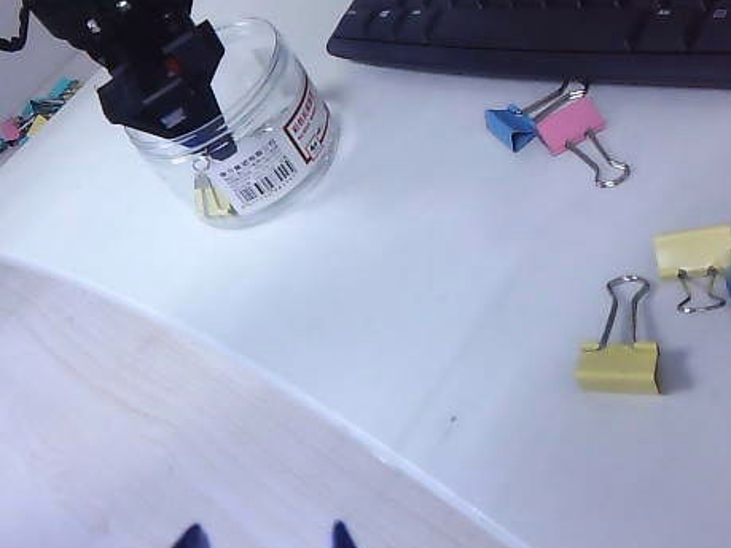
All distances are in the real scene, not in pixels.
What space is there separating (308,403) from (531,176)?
14.2 cm

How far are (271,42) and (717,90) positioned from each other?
208 mm

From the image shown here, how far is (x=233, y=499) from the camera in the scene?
0.365 m

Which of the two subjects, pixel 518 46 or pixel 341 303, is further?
pixel 518 46

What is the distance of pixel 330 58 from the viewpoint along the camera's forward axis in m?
0.466

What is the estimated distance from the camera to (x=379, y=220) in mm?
355

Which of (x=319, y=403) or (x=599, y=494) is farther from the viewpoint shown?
(x=319, y=403)

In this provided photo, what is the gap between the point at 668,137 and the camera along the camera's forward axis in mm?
309

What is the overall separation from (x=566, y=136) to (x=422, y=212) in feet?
0.239

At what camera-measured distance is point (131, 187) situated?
0.477 m

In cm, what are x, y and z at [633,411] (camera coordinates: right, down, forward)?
(8.9, 4.6, 24.6)

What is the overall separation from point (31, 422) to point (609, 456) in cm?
37.2

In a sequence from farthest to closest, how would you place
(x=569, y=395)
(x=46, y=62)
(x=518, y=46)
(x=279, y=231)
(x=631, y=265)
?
(x=46, y=62), (x=279, y=231), (x=518, y=46), (x=631, y=265), (x=569, y=395)

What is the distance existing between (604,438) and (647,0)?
0.201 metres

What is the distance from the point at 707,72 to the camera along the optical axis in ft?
0.992

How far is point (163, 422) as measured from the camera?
41.6 centimetres

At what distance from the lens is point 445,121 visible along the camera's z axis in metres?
0.379

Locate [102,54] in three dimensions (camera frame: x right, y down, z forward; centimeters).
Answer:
(-11.5, -9.6, 31.2)

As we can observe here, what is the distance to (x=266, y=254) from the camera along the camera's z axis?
1.235 feet

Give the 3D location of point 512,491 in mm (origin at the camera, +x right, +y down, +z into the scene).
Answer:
(49, 73, 248)

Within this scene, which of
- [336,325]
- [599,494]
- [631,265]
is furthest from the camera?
[336,325]

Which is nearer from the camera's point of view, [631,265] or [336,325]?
[631,265]
